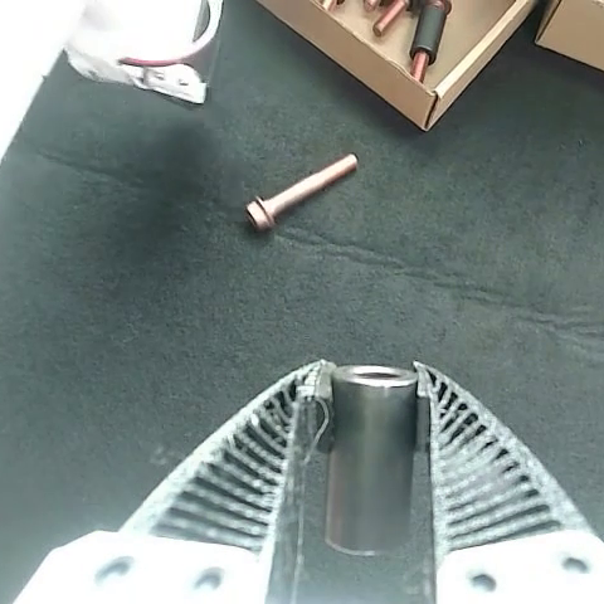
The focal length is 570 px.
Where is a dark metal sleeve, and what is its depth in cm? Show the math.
Pixel: (369, 458)
Edges: (328, 458), (413, 461)
Size in pixels = sqrt((413 - 328)**2 + (461 - 458)**2) = 85 px
Physical size ~ 2.0 cm
Depth = focal length * physical size / size in pixels = 570 * 2.0 / 85 = 13.4 cm
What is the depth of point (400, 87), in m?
0.361
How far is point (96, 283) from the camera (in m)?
0.334
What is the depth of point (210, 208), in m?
0.356
